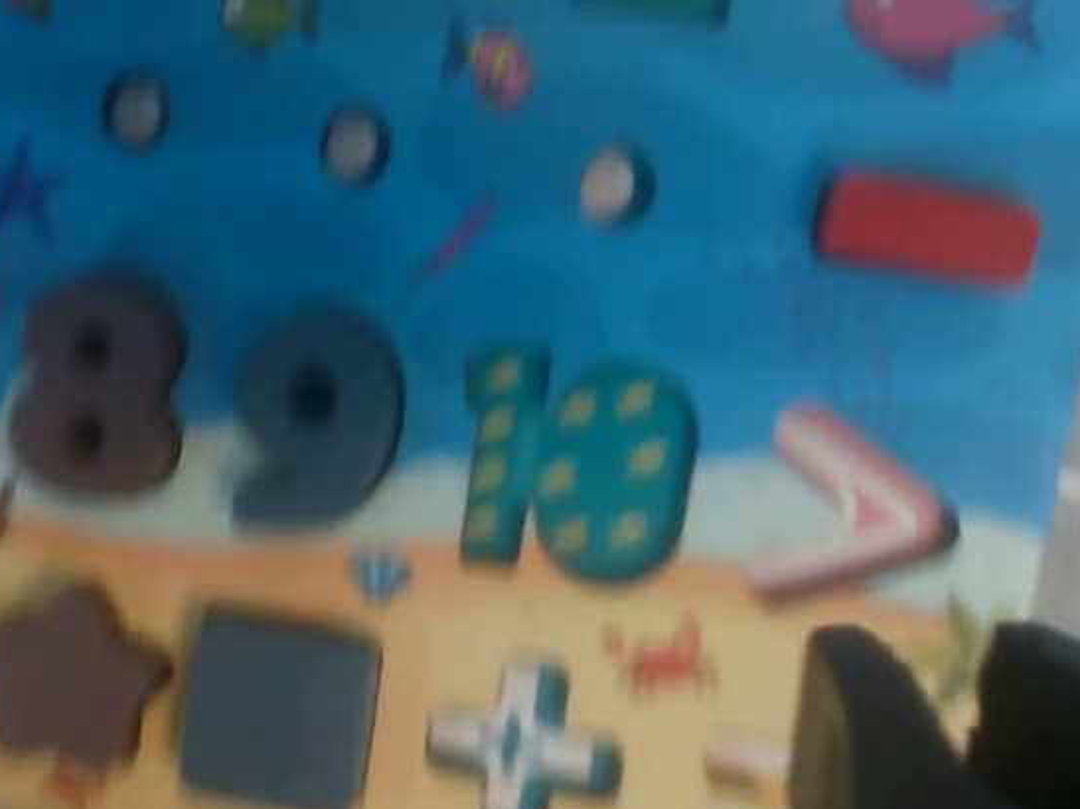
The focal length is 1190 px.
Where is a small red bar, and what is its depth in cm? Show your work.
Pixel: (891, 221)
Edges: (820, 209), (1038, 248)
Apparent size = √((1038 − 820)² + (248 − 209)²) = 221 px
Physical size ≈ 3.5 cm
Distance from the camera = focal length × physical size / apparent size = 1190 × 3.5 / 221 = 18.8 cm
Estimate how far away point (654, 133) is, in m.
0.20
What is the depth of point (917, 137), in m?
0.20
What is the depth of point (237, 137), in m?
0.21
